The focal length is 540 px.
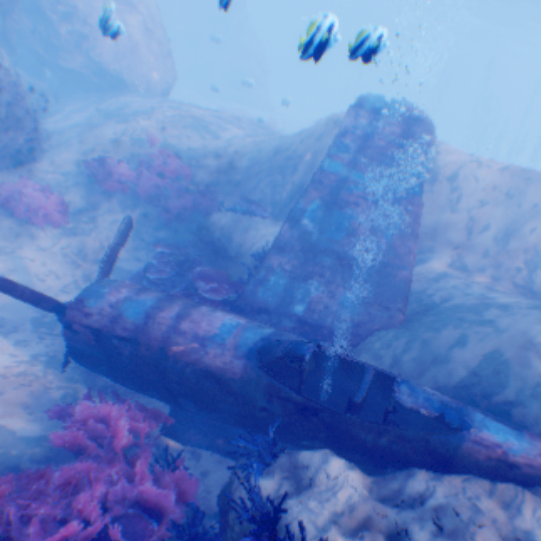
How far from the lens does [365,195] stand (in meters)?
9.79

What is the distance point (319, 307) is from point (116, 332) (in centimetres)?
305

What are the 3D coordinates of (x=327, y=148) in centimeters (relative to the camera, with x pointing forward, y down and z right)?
(1050, -221, 113)

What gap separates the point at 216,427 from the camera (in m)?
7.51

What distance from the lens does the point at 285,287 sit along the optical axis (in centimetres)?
886

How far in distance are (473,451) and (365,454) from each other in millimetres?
1308

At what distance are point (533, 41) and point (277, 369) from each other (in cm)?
7072

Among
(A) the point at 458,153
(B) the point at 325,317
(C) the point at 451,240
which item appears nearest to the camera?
(B) the point at 325,317

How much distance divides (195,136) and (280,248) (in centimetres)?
864

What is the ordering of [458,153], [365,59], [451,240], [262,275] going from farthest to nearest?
[458,153] → [451,240] → [262,275] → [365,59]

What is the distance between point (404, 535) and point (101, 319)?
4949 millimetres

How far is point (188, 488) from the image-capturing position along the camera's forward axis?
634cm

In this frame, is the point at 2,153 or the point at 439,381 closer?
the point at 439,381

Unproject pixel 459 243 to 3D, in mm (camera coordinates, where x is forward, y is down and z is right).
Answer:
(10904, -514, 3935)

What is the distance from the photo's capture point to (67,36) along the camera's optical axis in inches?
832

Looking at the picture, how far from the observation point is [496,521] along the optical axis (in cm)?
494

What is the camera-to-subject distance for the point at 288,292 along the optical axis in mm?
8790

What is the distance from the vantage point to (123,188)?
14360mm

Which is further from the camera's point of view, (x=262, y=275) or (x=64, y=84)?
(x=64, y=84)

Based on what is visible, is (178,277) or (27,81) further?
(27,81)

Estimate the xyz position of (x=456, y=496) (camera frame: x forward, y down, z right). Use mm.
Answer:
(5163, 2382, 1958)

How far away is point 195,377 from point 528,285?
6728mm
